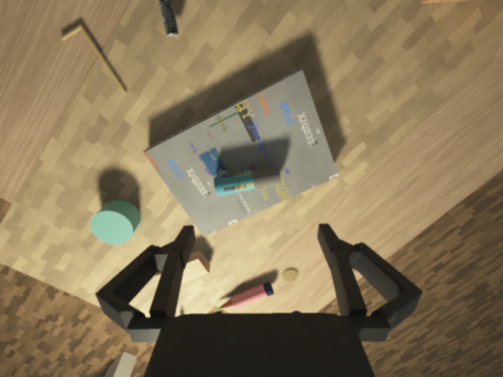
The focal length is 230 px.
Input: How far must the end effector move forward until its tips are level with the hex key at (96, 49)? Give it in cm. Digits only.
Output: 10.3
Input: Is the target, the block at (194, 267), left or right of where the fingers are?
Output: left
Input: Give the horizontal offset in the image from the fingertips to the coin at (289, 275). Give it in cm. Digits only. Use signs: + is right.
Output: 5.3
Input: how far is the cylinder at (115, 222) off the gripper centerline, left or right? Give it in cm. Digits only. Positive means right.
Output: -16.0
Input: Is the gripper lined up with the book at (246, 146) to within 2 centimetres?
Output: no
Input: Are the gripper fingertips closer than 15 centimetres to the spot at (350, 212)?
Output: no
